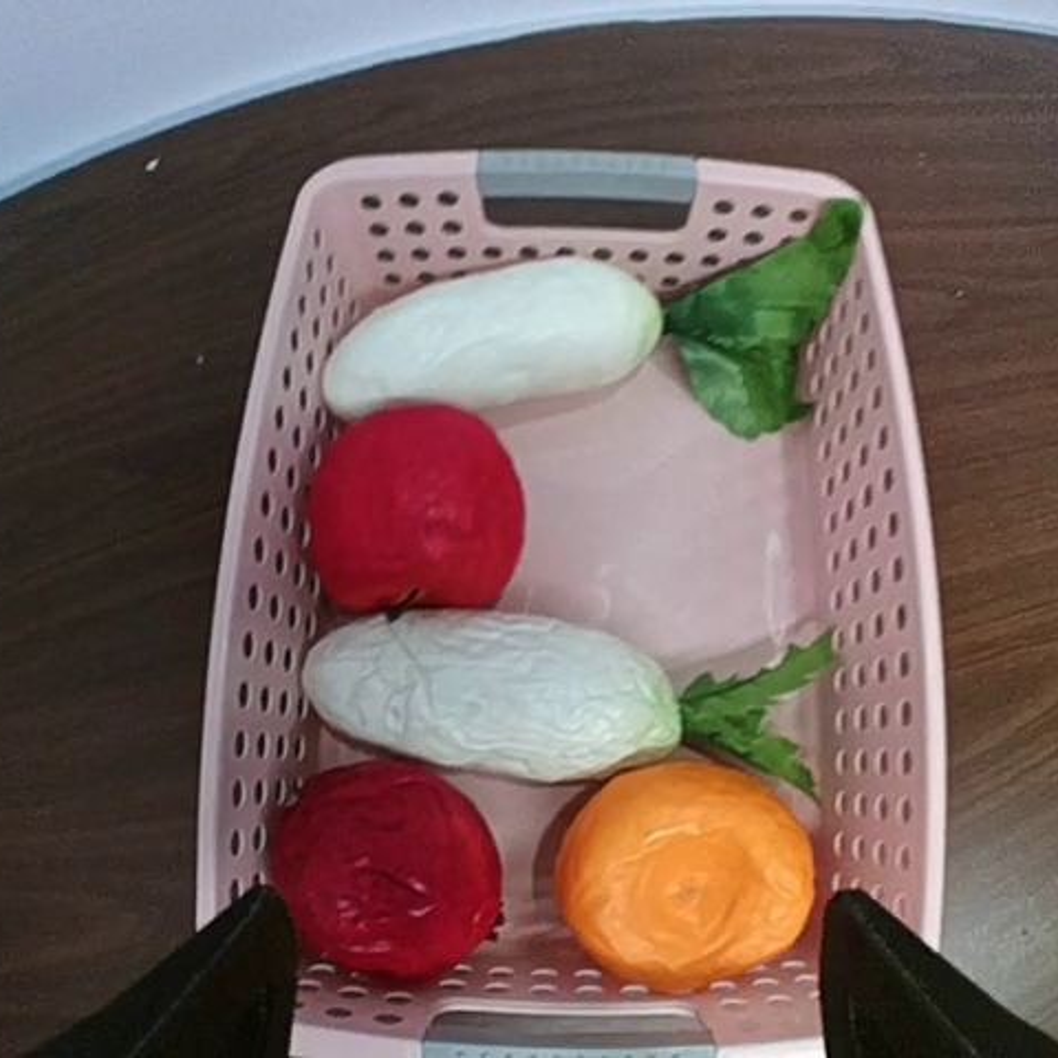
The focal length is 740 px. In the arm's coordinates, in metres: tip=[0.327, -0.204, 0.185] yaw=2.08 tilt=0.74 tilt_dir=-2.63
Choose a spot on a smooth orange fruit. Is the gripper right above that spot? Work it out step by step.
Smooth orange fruit: at (686, 865)
Where the gripper would land: (558, 854)
Gap right in the picture ≈ 0.037 m
Gap up in the picture ≈ -0.003 m
Picture right, in the arm's axes = (cos(yaw), sin(yaw)) = (cos(2.08), sin(2.08)) = (-0.487, 0.873)
Picture up, in the arm's axes = (-sin(yaw), cos(yaw)) = (-0.873, -0.487)
Move = gap right × picture right + gap up × picture up = 0.037 × (-0.487, 0.873) + (-0.003) × (-0.873, -0.487) = (-0.015, 0.034) m
Target = tip + move = (0.327, -0.204) + (-0.015, 0.034) = (0.312, -0.170) m
Distance to move = √((-0.015)² + 0.034²) = 0.037 m
Lined up (within 0.02 m)? 0.037 ≥ 0.02, so no
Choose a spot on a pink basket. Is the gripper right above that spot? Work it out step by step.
Pink basket: at (695, 541)
Where the gripper would land: (558, 854)
Gap right in the picture ≈ 0.054 m
Gap up in the picture ≈ 0.114 m
Picture right, in the arm's axes = (cos(yaw), sin(yaw)) = (cos(2.08), sin(2.08)) = (-0.487, 0.873)
Picture up, in the arm's axes = (-sin(yaw), cos(yaw)) = (-0.873, -0.487)
Move = gap right × picture right + gap up × picture up = 0.054 × (-0.487, 0.873) + 0.114 × (-0.873, -0.487) = (-0.126, -0.008) m
Target = tip + move = (0.327, -0.204) + (-0.126, -0.008) = (0.201, -0.212) m
Distance to move = √((-0.126)² + (-0.008)²) = 0.126 m
Lined up (within 0.02 m)? 0.126 ≥ 0.02, so no
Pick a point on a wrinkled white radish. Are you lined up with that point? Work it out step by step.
Wrinkled white radish: at (543, 329)
Where the gripper would land: (558, 854)
Gap right in the picture ≈ -0.006 m
Gap up in the picture ≈ 0.175 m
Picture right, in the arm's axes = (cos(yaw), sin(yaw)) = (cos(2.08), sin(2.08)) = (-0.487, 0.873)
Picture up, in the arm's axes = (-sin(yaw), cos(yaw)) = (-0.873, -0.487)
Move = gap right × picture right + gap up × picture up = -0.006 × (-0.487, 0.873) + 0.175 × (-0.873, -0.487) = (-0.150, -0.090) m
Target = tip + move = (0.327, -0.204) + (-0.150, -0.090) = (0.177, -0.294) m
Distance to move = √((-0.150)² + (-0.090)²) = 0.175 m
Lined up (within 0.02 m)? 0.175 ≥ 0.02, so no
